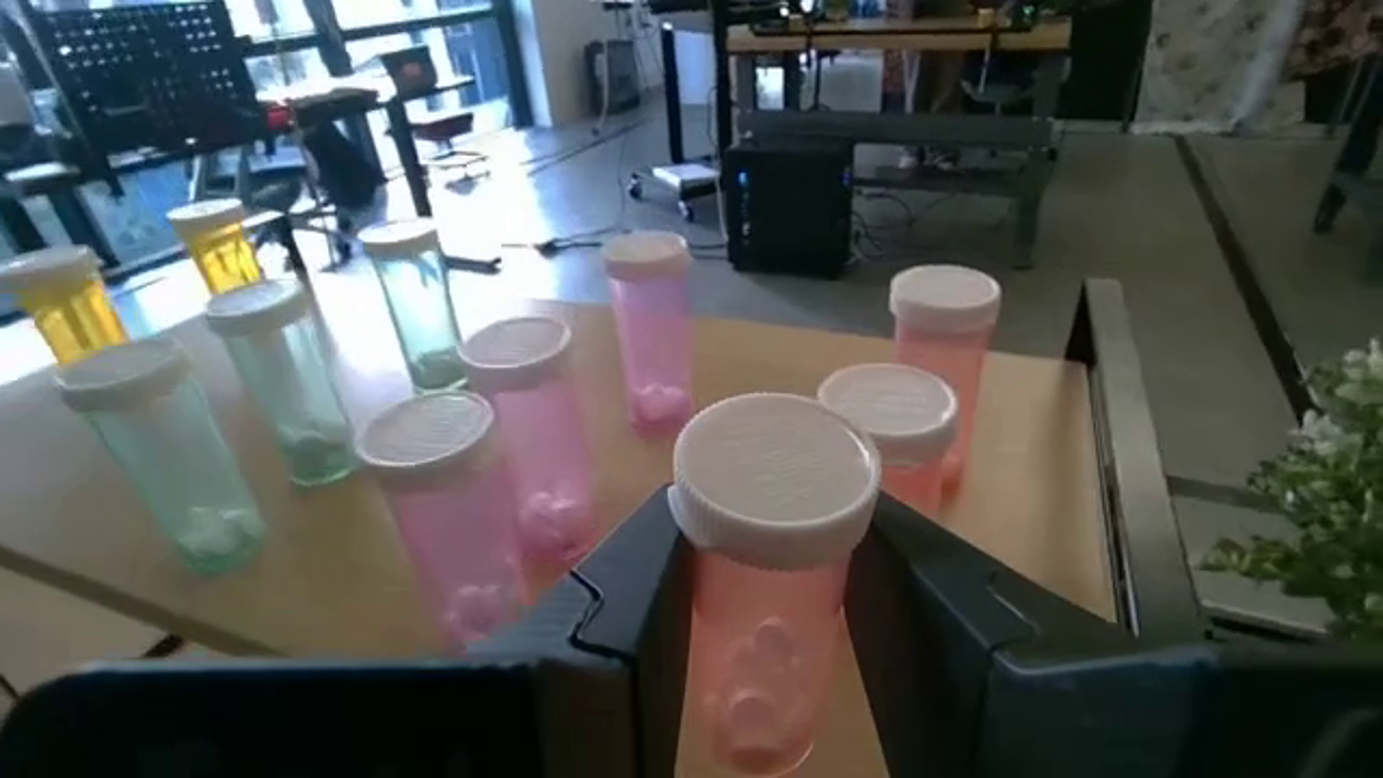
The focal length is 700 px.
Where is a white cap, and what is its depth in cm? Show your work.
Position in the image: (774, 463)
Opposite edges: (674, 464), (876, 498)
Size in the image = sqrt((876 - 674)**2 + (498 - 464)**2) = 205 px
True size ~ 2.5 cm
Distance from the camera = focal length * true size / size in the image = 700 * 2.5 / 205 = 8.5 cm
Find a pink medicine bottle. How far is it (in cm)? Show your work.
Position in the image: (428, 454)
Opposite edges: (402, 540), (510, 486)
Size in the image = sqrt((510 - 402)**2 + (540 - 486)**2) = 121 px
True size ~ 2.4 cm
Distance from the camera = focal length * true size / size in the image = 700 * 2.4 / 121 = 13.9 cm
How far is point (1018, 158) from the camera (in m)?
2.87
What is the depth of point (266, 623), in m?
0.18
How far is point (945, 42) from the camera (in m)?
2.44
